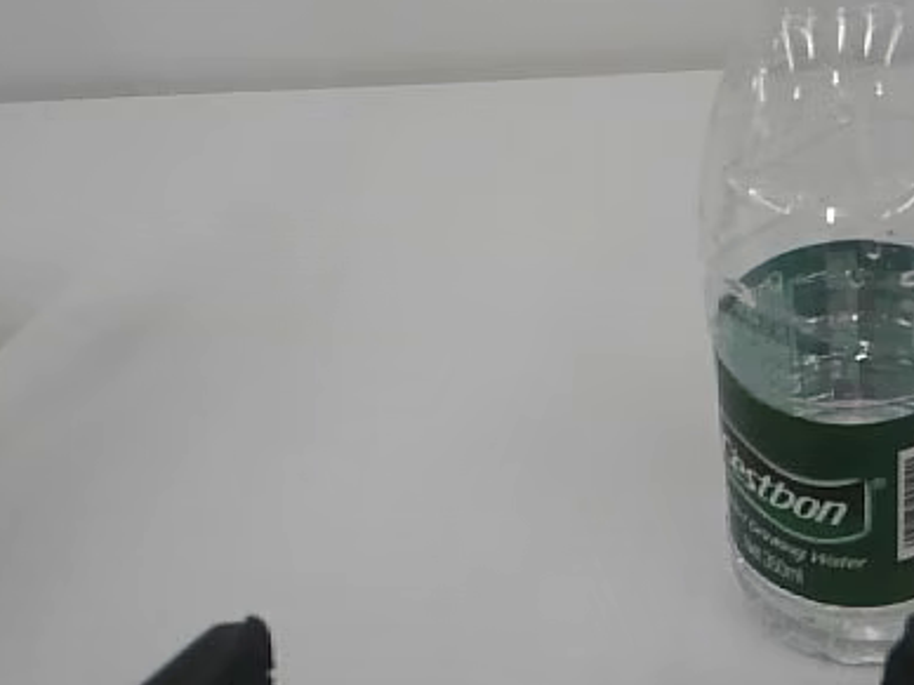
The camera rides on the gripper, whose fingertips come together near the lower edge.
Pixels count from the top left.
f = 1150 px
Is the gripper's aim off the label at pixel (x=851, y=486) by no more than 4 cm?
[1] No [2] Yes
1
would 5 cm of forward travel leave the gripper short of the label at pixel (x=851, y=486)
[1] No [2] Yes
2
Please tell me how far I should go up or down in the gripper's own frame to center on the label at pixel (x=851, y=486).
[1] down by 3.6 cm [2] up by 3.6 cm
1
